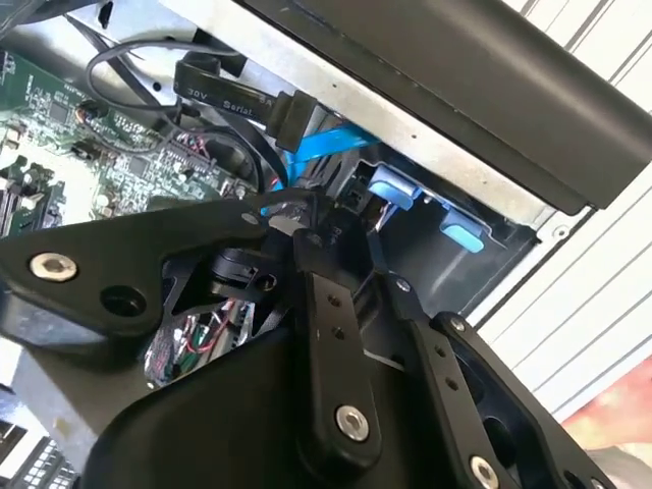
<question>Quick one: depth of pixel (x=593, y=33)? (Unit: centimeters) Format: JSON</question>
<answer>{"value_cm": 24.8}</answer>
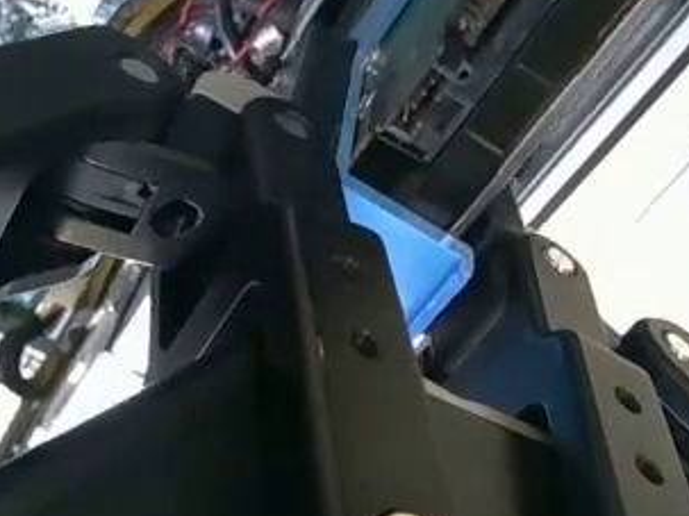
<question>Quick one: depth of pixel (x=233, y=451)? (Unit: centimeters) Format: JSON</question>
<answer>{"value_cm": 7.9}</answer>
